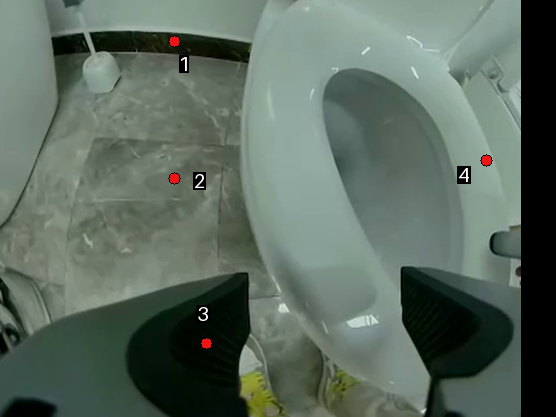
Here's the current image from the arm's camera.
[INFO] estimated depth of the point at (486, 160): 162 millimetres
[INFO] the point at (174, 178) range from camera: 541 millimetres
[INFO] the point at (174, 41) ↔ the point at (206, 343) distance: 873 millimetres
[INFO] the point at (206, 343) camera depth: 92 millimetres
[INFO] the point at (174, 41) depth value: 598 millimetres
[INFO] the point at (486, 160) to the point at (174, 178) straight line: 659 millimetres
